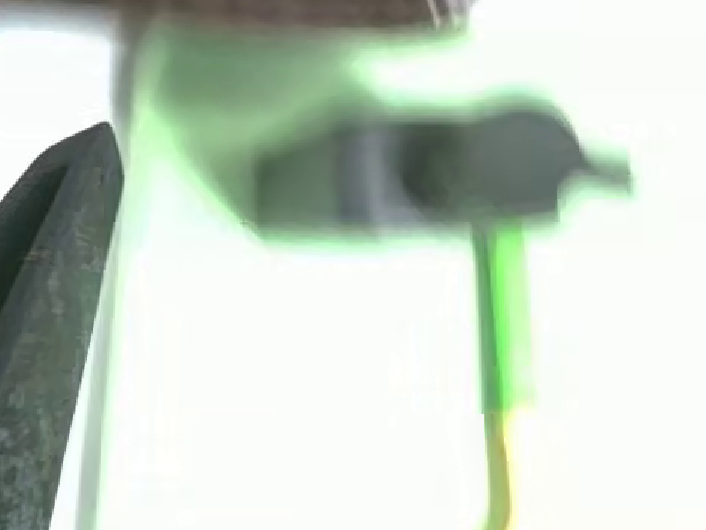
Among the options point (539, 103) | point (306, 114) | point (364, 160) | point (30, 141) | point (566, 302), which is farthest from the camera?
point (566, 302)

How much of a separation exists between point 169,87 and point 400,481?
0.540 ft

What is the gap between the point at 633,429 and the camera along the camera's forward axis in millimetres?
393

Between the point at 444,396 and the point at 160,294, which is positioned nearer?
the point at 160,294

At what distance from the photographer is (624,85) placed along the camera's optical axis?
0.394 metres

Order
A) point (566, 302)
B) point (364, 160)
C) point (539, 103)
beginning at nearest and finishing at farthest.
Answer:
point (539, 103), point (364, 160), point (566, 302)

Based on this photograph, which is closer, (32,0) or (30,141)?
(32,0)

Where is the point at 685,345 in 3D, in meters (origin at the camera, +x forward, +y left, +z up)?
(0.402, -0.140, -0.033)

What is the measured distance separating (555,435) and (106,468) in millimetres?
170

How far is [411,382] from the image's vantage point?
0.361 metres

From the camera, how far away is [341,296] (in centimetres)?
35.2

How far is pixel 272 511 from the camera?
0.343 metres

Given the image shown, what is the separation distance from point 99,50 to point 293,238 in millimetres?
93

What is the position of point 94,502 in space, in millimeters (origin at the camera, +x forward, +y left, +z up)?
(325, 84, -77)

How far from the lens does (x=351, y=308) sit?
0.353 meters

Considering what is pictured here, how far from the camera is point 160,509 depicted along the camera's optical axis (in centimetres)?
33.1

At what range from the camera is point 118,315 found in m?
0.326

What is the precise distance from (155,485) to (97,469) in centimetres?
2.0

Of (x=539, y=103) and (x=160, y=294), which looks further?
(x=160, y=294)

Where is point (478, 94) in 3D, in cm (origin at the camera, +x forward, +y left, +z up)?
(37.1, -4.9, 6.7)

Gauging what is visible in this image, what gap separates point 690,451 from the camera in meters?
0.402

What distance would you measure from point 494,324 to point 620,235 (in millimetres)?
70

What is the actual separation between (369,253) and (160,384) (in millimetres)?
87
